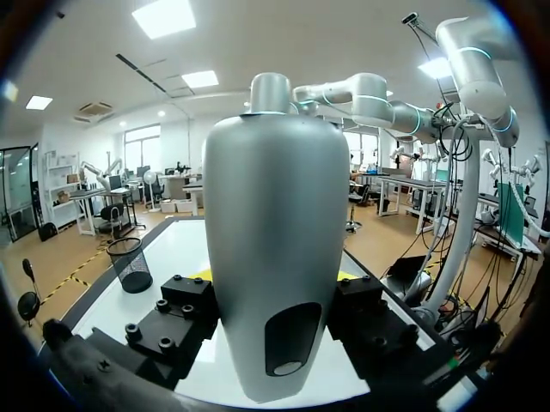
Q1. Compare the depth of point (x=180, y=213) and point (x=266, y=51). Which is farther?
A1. point (x=180, y=213)

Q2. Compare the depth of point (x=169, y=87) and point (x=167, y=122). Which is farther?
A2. point (x=167, y=122)

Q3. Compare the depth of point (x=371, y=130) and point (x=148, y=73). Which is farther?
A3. point (x=371, y=130)

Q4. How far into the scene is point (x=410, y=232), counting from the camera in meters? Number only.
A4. 2.22

